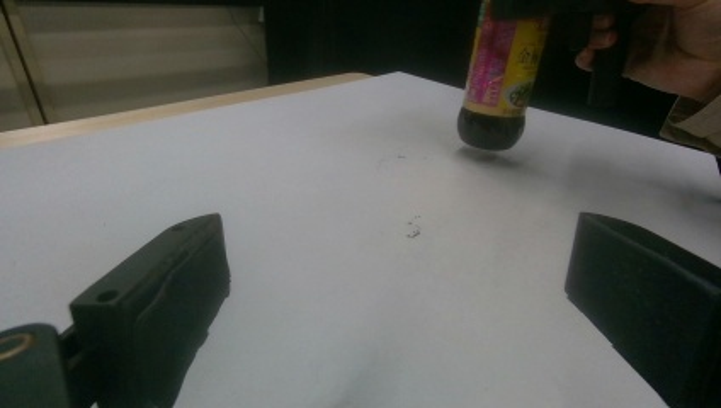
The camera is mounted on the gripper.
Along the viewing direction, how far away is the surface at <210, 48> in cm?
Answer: 158.9cm
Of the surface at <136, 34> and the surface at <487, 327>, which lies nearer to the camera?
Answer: The surface at <487, 327>
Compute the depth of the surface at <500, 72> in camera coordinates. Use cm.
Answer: 32.8cm
